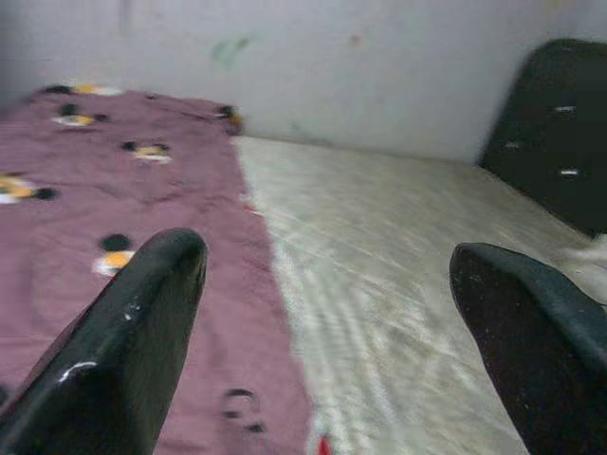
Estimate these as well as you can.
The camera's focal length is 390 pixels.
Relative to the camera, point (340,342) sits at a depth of 64.1 centimetres.
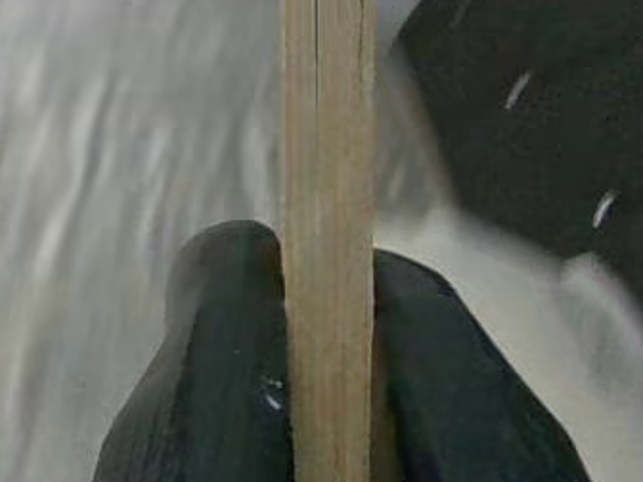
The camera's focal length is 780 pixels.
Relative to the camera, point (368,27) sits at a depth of 7.6 centimetres.
